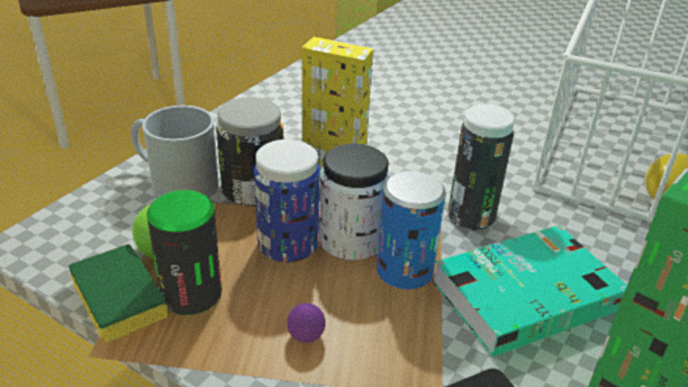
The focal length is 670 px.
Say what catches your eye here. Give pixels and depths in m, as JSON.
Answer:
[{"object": "ball", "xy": [306, 323], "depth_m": 0.660}, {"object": "box", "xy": [335, 94], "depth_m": 0.877}, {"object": "can", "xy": [410, 229], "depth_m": 0.696}]

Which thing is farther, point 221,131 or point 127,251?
point 221,131

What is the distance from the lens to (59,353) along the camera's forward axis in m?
1.440

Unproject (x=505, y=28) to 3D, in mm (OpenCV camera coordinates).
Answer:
(339, -348, 1402)

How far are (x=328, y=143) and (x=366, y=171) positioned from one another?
206mm

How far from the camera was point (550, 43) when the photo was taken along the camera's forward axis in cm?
134.2

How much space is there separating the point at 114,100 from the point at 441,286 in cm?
191.6

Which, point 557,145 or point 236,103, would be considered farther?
point 557,145

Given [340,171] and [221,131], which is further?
[221,131]

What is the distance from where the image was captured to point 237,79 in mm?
2539

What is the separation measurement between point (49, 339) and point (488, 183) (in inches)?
43.95

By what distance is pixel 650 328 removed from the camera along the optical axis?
18.10 inches

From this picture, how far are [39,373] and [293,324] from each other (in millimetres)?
972

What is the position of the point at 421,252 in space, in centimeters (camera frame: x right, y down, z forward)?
(8.3, 6.4, 71.7)

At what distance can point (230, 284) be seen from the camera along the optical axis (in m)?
0.749

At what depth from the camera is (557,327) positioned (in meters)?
0.702

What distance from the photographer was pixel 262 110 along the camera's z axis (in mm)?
829

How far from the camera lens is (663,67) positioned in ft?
4.166
